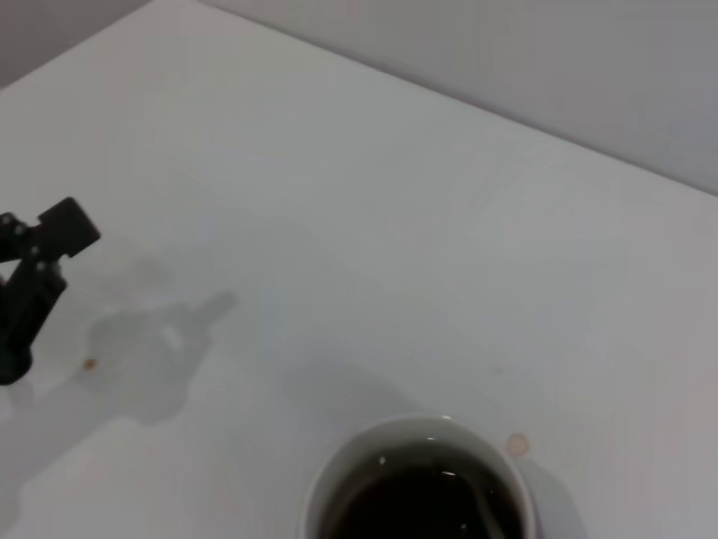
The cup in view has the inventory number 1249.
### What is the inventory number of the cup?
The cup's inventory number is 1249.

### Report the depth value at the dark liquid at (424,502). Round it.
roughly 29 centimetres

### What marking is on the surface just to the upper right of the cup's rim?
A small, round tan stain

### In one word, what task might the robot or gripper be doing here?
Reaching

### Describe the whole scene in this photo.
A pale cup holding something very dark sits at the bottom of the view on a white surface. A black gripper part reaches in from the left and casts a soft shadow. The rest of the surface is mostly bare, with a plain greyish area behind it.

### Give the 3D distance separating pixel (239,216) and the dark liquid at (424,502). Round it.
roughly 24 centimetres

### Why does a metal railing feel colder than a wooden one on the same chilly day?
Metal conducts heat away from your hand faster than wood does.

